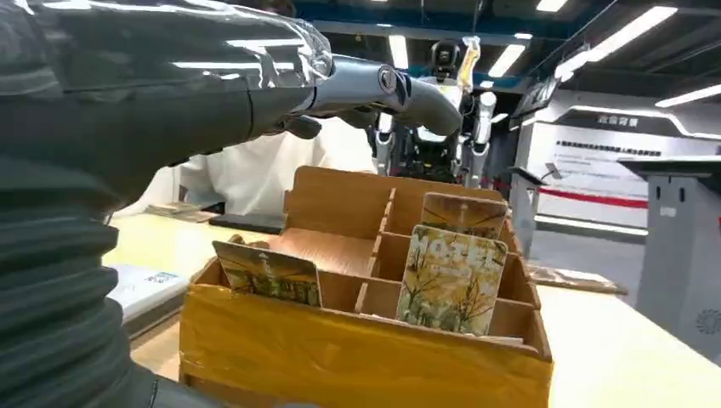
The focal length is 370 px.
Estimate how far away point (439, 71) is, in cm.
207.2
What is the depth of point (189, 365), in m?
0.210
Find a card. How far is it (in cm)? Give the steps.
Position in the image: (451, 278)
Edges: (404, 271), (496, 291)
Apparent size = sqrt((496 - 404)^2 + (291 - 271)^2) = 94 px
Physical size: about 5.3 cm
Distance = focal length * physical size / apparent size = 370 * 5.3 / 94 = 20.9 cm
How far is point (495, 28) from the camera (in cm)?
364.1
